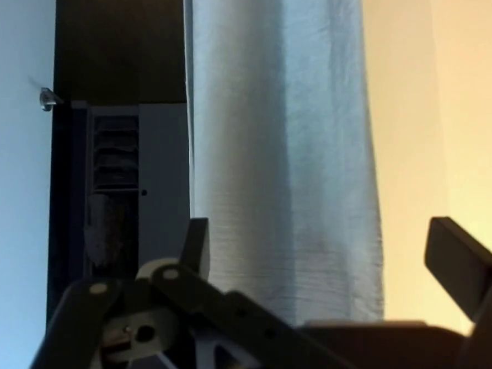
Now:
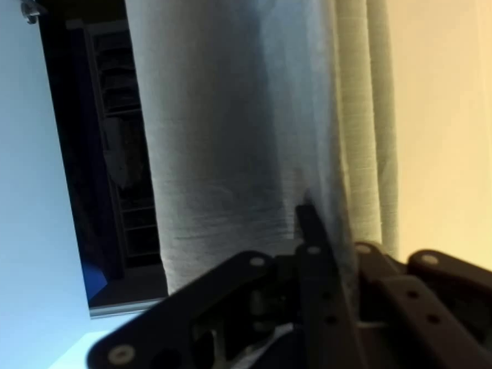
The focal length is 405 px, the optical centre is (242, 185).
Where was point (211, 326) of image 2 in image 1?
on the gripper
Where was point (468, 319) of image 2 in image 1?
on the gripper
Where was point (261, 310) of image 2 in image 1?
on the gripper
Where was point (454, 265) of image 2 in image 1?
on the gripper
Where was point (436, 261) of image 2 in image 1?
on the gripper
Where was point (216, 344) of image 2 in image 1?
on the gripper
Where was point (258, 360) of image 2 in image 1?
on the gripper
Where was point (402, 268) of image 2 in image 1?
on the gripper
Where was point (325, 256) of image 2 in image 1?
on the gripper
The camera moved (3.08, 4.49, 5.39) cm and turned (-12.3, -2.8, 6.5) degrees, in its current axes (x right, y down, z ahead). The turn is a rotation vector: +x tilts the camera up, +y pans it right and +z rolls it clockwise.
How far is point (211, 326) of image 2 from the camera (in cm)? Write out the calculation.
Same point in image 1: it moves with the camera, so can't triangulate
Depth ≈ 10.1 cm
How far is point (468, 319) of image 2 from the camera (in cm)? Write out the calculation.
Same point in image 1: it moves with the camera, so can't triangulate
Depth ≈ 11.2 cm
